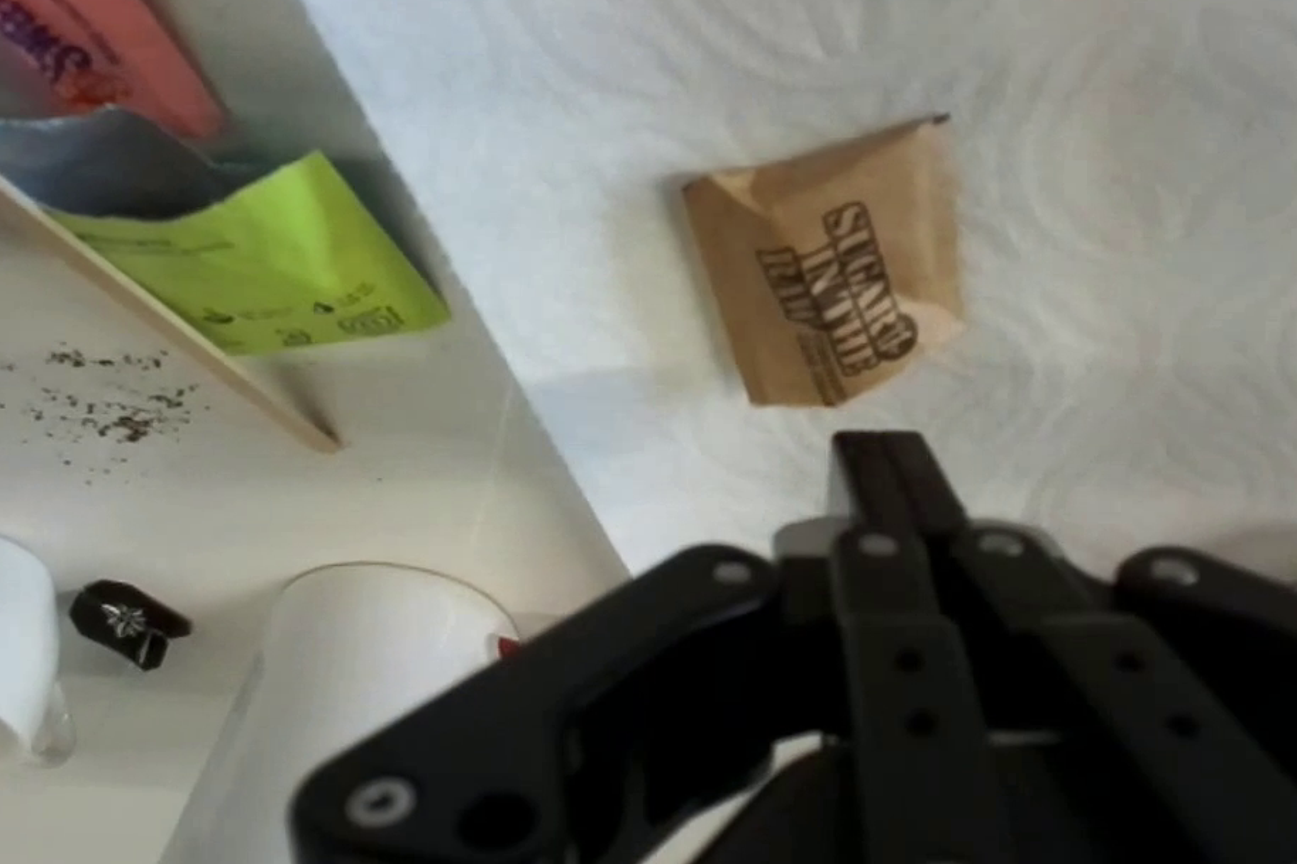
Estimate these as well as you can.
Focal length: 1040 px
Which of the small brown paper packet at pixel <820, 226> or the green packet at pixel <277, 268> would a right-to-left scan of the image pass over second?
(1) the green packet
(2) the small brown paper packet
=> (1)
From the camera's angle, does the small brown paper packet at pixel <820, 226> head right if it's pushed away from the green packet at pixel <277, 268>?
(1) yes
(2) no
=> (1)
